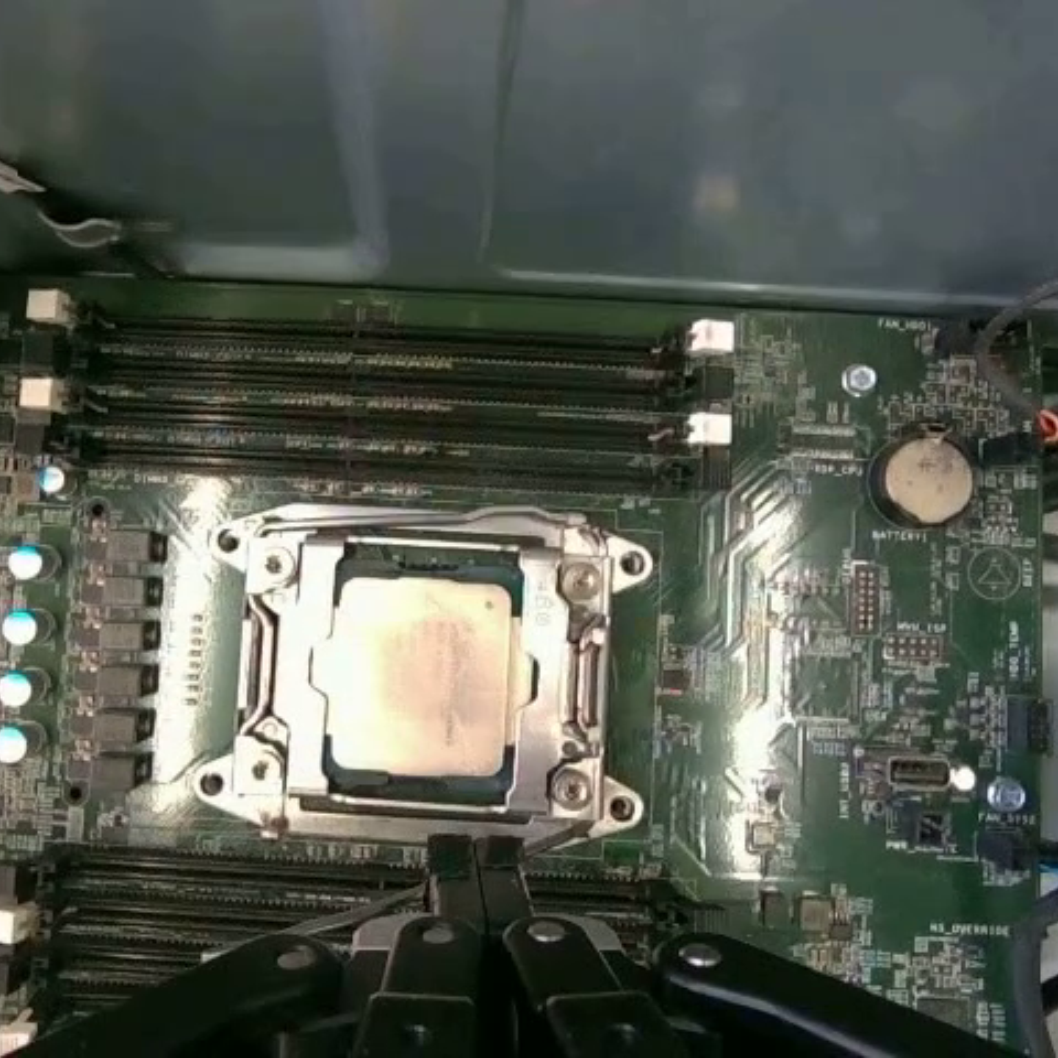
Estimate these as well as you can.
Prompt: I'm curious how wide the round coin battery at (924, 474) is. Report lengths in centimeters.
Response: Around 2.3 cm.

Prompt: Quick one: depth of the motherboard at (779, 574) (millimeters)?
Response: Around 202 mm.

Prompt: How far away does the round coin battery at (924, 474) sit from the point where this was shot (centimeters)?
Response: Around 19.8 cm.

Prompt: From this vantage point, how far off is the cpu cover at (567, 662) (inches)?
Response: Around 7.7 in.

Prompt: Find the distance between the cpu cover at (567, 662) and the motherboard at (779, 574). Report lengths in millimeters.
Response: Around 55 mm.

